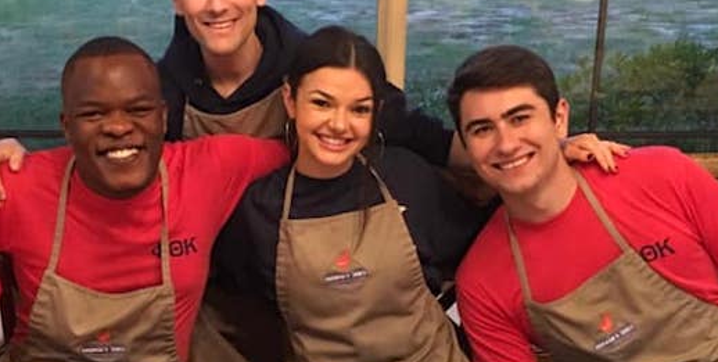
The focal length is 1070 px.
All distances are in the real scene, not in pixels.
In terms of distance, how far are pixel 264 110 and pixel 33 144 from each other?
4.62 ft

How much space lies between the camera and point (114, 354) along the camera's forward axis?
2095 mm

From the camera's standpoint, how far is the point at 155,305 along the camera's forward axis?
209 cm

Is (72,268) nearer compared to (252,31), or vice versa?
(72,268)

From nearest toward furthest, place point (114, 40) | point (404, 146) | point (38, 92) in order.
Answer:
point (114, 40) < point (404, 146) < point (38, 92)

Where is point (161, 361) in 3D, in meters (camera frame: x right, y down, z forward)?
(-0.40, 0.36, 2.13)

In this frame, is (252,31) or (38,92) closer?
(252,31)

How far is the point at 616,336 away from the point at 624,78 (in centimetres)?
175

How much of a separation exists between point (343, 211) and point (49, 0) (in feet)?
5.63

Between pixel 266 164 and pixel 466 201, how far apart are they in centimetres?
43

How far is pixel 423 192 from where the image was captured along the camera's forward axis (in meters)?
2.26

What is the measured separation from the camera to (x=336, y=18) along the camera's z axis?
11.3ft

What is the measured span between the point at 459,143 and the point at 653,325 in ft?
1.87

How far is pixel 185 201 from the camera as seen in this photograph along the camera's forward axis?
2.13 meters

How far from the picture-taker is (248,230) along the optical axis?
2.18 meters

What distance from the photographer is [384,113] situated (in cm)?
234

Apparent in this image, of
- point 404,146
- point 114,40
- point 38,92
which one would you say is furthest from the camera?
point 38,92

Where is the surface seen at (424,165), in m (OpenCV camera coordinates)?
(0.14, -0.03, 2.30)

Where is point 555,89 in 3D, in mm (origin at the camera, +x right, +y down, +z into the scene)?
(377, -177, 2117)

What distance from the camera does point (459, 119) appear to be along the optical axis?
2.14 metres

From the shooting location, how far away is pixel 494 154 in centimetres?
207

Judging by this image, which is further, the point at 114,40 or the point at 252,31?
the point at 252,31

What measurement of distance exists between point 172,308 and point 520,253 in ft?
2.27
